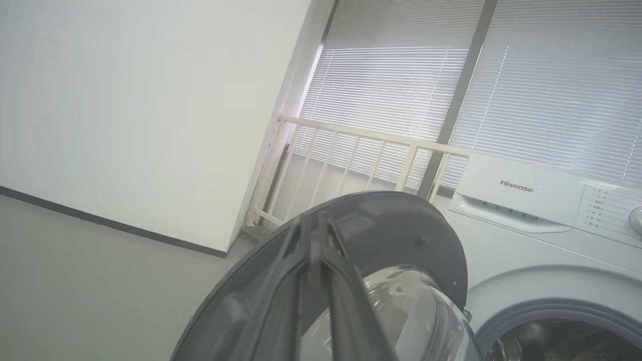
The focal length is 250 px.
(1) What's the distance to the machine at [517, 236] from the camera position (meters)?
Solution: 0.442
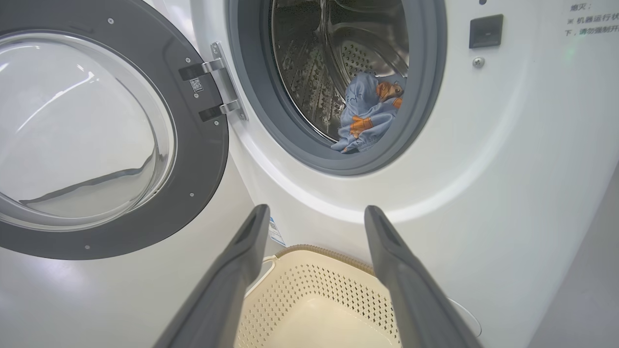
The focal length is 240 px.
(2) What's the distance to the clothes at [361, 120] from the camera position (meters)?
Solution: 0.376
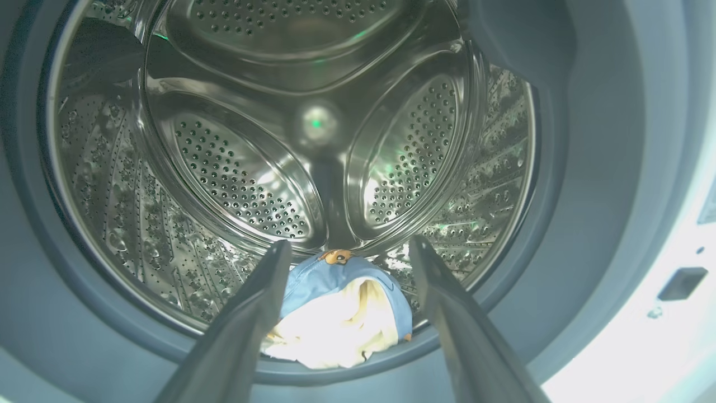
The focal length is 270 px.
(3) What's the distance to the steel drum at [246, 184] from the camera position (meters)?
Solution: 0.449
